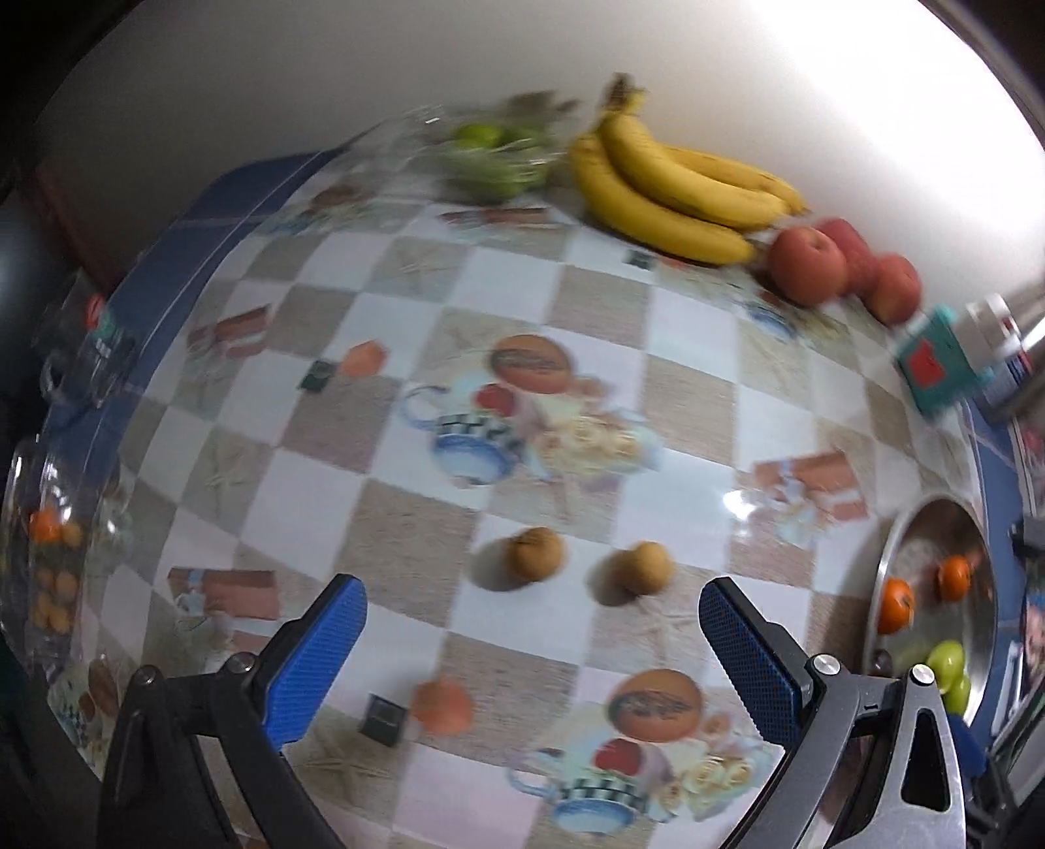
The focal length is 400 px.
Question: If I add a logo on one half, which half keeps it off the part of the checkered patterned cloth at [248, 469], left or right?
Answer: Right.

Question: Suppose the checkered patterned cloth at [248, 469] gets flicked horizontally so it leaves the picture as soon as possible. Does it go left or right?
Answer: Left.

